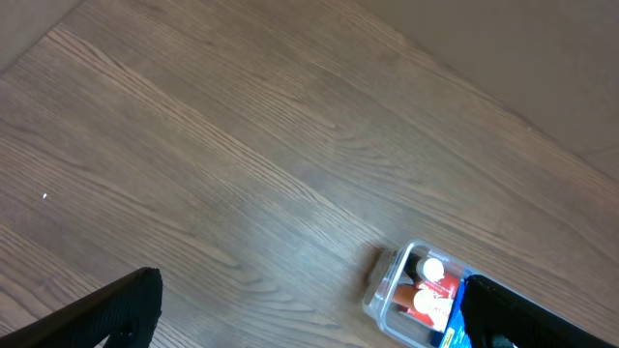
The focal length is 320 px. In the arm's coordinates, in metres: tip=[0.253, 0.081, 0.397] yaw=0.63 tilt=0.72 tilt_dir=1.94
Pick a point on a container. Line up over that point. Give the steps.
Container: at (390, 261)
Where the gripper would land: (250, 257)
Error right in the picture: about 0.202 m
Error up in the picture: about -0.004 m
Picture right, in the arm's axes = (cos(yaw), sin(yaw)) = (cos(0.63), sin(0.63)) = (0.808, 0.589)
Picture up, in the arm's axes = (-sin(yaw), cos(yaw)) = (-0.589, 0.808)
Move = error right * picture right + error up * picture up = 0.202 * (0.808, 0.589) + (-0.004) * (-0.589, 0.808) = (0.166, 0.116) m
New position = tip + move = (0.253, 0.081) + (0.166, 0.116) = (0.419, 0.197) m
Length of the move = sqrt(0.166^2 + 0.116^2) = 0.203 m
Already lined up (within 0.02 m)? 0.203 >= 0.02, so no
